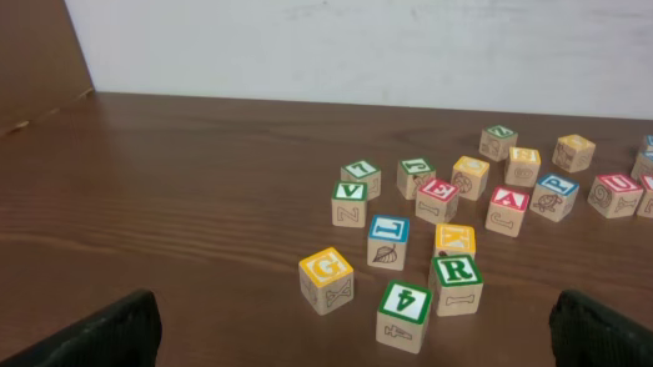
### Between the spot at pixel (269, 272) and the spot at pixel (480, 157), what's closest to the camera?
the spot at pixel (269, 272)

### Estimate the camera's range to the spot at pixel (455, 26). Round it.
53 centimeters

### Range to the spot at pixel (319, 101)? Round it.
64 centimeters

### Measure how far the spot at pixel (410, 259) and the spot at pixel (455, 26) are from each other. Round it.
35 centimeters

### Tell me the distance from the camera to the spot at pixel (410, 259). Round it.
34 centimeters

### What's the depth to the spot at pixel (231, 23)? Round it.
60 centimeters

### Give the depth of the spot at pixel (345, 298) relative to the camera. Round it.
30 centimeters

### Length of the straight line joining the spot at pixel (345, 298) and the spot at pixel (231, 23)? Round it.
46 centimeters

